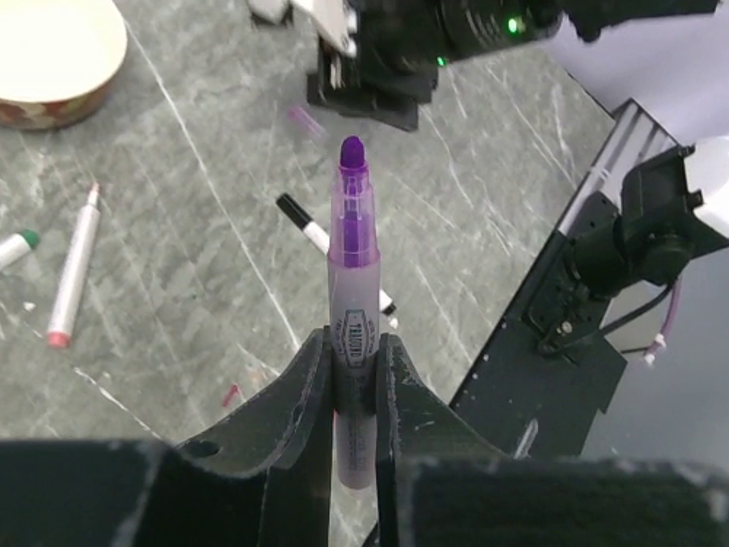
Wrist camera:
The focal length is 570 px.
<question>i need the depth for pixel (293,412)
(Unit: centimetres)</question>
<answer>9.1 cm.</answer>
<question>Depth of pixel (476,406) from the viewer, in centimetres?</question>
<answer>44.4 cm.</answer>
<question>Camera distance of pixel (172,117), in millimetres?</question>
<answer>434 mm.</answer>
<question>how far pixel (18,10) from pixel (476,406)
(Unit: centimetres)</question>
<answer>42.3 cm.</answer>
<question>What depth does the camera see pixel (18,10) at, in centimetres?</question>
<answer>37.8 cm.</answer>
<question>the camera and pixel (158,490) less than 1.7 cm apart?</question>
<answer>No.</answer>
